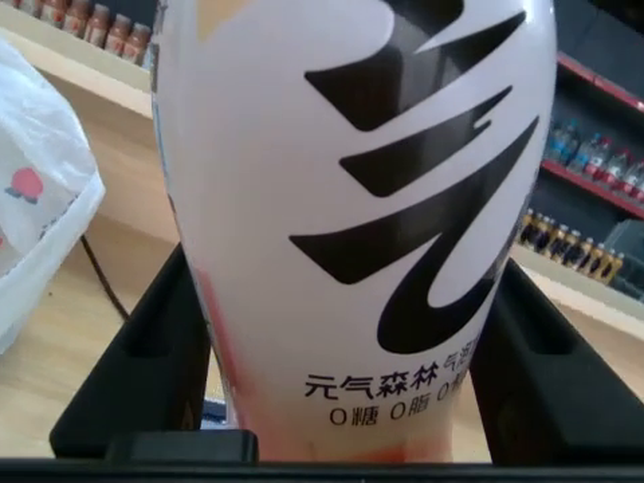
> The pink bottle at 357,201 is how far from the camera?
Maybe 5.9 centimetres.
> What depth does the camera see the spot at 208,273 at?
That's 7.1 centimetres.
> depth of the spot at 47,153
28.7 centimetres.
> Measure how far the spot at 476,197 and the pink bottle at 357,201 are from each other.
Estimated: 1.8 centimetres.
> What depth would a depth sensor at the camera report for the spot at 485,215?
Roughly 6.6 centimetres.
